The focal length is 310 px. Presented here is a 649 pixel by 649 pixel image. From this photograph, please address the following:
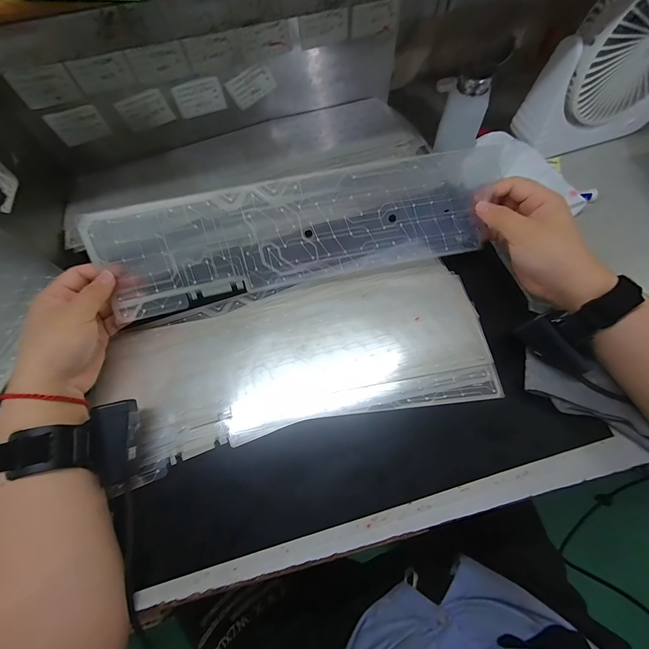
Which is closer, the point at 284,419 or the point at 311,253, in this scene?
the point at 284,419

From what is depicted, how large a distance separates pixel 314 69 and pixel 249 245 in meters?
0.268

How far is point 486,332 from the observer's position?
0.345 metres

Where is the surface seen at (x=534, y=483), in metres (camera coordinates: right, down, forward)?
(0.195, 0.147, 0.287)

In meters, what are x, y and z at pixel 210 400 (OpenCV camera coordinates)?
(-0.120, 0.080, 0.326)

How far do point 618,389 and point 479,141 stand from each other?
0.363 metres

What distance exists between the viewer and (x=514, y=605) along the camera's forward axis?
36.6 centimetres

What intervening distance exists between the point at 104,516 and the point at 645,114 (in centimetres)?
81.5

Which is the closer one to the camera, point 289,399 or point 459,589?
point 289,399

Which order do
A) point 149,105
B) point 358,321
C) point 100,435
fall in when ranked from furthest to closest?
point 149,105 > point 358,321 > point 100,435

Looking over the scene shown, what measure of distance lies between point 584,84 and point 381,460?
0.484m

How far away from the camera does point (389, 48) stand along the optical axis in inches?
16.34

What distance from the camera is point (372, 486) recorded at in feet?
0.969

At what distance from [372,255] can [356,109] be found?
0.244 m

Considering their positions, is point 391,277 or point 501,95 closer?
point 391,277

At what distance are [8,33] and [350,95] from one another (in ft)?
1.234

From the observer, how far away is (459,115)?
417 mm

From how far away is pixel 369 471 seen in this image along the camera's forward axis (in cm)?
30.0

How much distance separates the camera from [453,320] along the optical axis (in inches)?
13.81

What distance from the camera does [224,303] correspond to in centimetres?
38.0

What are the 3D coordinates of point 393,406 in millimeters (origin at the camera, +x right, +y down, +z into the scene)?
(71, 85, 319)

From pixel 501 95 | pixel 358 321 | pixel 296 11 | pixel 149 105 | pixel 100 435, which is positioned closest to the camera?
pixel 296 11

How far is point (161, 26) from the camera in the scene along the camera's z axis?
0.218 metres
